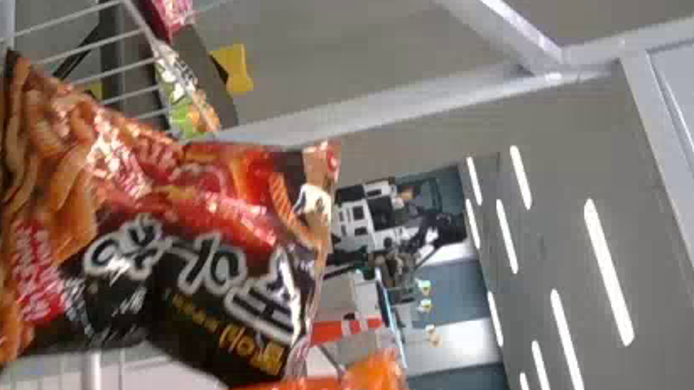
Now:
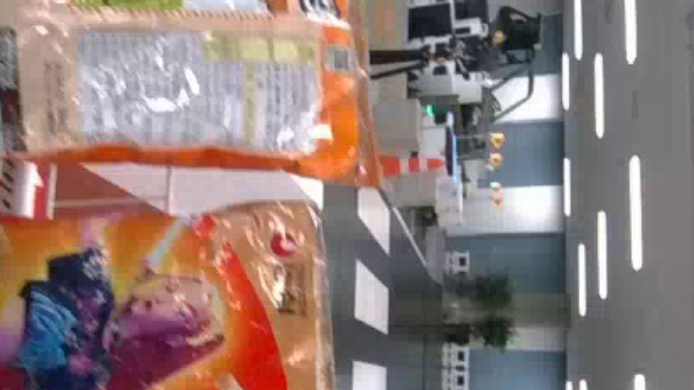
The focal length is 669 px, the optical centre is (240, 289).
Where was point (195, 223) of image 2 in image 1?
out of view
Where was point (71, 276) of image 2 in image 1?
out of view
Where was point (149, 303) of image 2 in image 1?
out of view
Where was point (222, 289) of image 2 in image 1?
out of view
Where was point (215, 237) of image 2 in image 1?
out of view
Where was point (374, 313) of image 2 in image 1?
out of view
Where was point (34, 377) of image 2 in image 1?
out of view
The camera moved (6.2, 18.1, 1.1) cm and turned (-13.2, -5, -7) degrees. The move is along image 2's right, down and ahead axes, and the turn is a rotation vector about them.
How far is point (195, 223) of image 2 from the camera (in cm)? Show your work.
Match in image 1: out of view, so can't triangulate
Estimated depth ~ 31.1 cm
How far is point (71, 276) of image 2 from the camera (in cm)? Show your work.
Match in image 1: out of view, so can't triangulate
Estimated depth ~ 30.1 cm
